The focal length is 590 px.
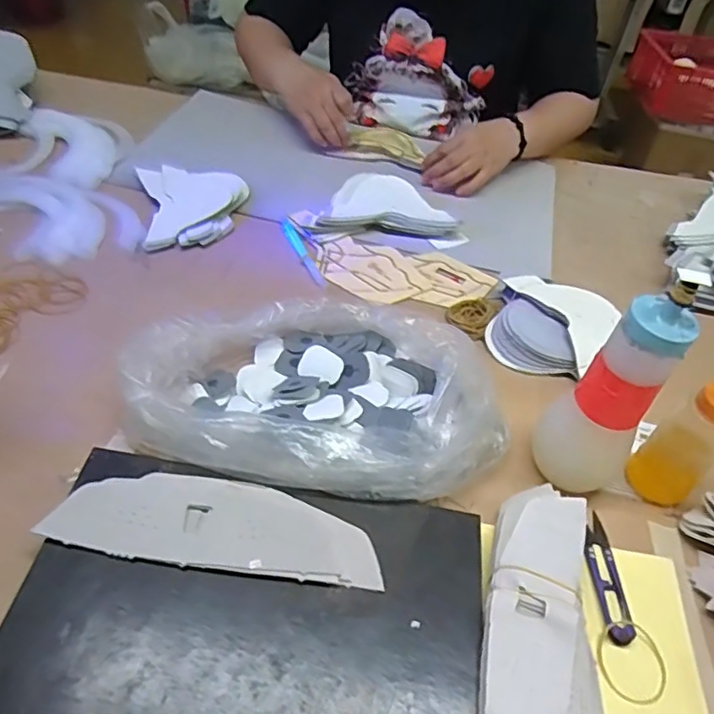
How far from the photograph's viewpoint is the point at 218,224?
2.287 feet

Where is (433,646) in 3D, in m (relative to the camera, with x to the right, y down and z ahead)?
(0.049, 0.184, 0.376)

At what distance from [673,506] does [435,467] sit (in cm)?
21.5

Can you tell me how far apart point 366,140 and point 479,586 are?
65.7 centimetres

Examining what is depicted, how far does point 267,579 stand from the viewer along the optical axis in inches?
15.44

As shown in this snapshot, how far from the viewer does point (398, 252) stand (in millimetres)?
702

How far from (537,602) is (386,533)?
0.109 m

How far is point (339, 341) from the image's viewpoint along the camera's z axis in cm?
56.0

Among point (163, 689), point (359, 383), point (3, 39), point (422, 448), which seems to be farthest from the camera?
point (3, 39)

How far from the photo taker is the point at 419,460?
433 millimetres

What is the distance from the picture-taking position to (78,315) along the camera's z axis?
0.588 metres

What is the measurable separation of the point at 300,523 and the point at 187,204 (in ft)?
1.478

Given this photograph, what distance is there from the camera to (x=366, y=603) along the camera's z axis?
0.388m

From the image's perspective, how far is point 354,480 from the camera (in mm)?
433

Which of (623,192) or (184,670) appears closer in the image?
(184,670)

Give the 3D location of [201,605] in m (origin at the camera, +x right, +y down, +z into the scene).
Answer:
(-0.100, 0.159, 0.377)

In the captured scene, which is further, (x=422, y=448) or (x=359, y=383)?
(x=359, y=383)

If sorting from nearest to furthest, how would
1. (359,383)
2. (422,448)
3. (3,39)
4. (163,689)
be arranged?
(163,689) < (422,448) < (359,383) < (3,39)

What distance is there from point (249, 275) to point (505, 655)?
46.3 cm

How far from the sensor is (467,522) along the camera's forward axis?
1.430ft

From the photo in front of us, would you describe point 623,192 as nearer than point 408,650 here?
No

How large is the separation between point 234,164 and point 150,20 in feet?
5.686

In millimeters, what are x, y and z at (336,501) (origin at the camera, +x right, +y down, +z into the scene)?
(-15, 108, 439)
